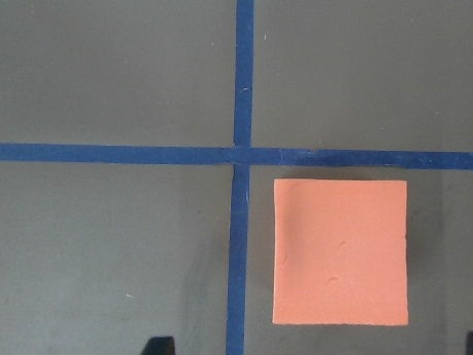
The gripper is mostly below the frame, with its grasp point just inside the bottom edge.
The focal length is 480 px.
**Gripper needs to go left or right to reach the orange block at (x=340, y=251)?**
It's right for the orange block at (x=340, y=251).

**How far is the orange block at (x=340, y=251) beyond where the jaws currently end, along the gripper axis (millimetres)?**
About 47 millimetres along the axis.

